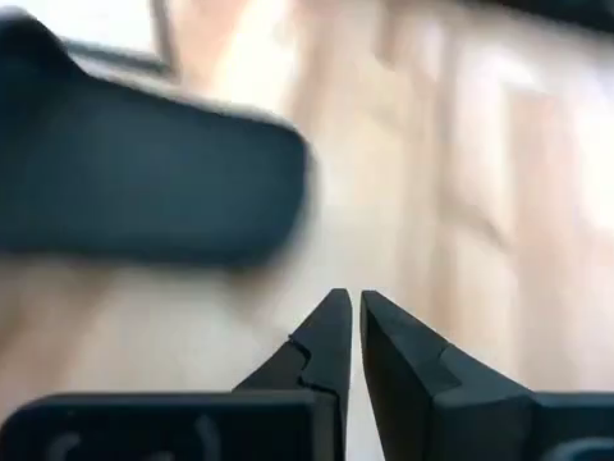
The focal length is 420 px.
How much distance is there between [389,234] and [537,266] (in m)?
0.07

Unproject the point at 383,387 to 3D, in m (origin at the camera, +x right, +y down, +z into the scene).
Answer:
(0.015, 0.031, 0.080)

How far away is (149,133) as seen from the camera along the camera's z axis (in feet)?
0.65

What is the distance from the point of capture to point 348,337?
77 millimetres

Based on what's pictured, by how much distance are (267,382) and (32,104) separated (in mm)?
195

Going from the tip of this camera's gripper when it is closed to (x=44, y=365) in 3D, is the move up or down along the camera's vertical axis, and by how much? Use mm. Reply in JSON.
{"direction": "down", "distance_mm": 29}

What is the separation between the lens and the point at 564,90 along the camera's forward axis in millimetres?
270

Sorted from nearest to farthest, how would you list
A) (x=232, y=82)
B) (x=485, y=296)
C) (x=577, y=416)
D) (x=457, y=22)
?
(x=577, y=416), (x=485, y=296), (x=232, y=82), (x=457, y=22)

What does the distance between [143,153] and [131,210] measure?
31 millimetres

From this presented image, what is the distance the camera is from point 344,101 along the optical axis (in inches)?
9.41

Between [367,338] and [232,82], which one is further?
[232,82]

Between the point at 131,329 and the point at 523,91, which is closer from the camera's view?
the point at 131,329

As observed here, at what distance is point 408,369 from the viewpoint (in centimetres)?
6.6

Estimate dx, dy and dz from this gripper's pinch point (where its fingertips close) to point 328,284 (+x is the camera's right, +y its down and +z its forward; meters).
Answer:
(-0.003, 0.004, 0.073)

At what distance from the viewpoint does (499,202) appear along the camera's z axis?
21.6 cm

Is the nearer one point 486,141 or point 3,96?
point 3,96

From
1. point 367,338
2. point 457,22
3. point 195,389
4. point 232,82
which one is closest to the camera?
point 367,338

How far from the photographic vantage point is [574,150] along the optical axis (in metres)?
0.24

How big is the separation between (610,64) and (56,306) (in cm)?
37.1

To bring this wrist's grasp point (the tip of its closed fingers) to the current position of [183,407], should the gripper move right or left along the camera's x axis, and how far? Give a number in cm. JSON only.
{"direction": "left", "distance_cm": 2.3}

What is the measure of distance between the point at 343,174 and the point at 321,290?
2.54 inches

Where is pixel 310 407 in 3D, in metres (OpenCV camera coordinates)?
(0.000, 0.015, 0.034)

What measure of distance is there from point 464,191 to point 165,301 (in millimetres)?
157

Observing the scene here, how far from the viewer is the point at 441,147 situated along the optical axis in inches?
9.07

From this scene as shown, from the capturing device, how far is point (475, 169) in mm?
226

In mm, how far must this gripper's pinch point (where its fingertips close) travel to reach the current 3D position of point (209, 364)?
79

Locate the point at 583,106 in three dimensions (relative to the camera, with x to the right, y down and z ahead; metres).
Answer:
(0.180, -0.080, 0.264)
